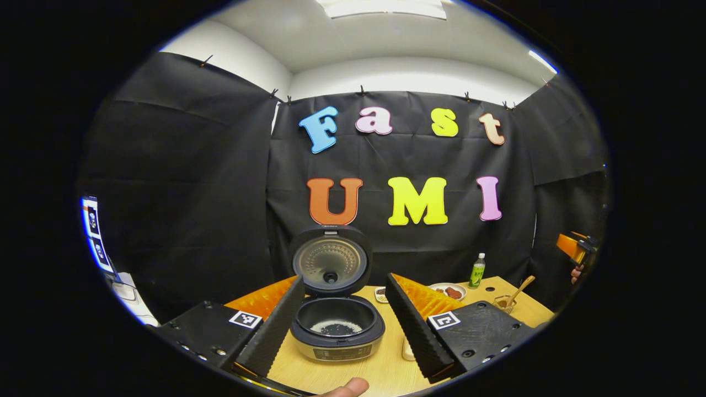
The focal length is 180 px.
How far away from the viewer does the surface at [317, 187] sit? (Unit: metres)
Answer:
Approximately 0.956 metres.
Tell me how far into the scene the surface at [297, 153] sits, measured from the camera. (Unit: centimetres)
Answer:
100.3 centimetres from the camera.
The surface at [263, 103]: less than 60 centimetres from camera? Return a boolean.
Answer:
false
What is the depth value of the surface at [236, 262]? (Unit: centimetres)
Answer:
74.5 centimetres, roughly.
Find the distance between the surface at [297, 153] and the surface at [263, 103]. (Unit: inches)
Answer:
Estimated: 20.4 inches.
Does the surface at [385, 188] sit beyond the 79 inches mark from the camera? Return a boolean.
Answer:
false
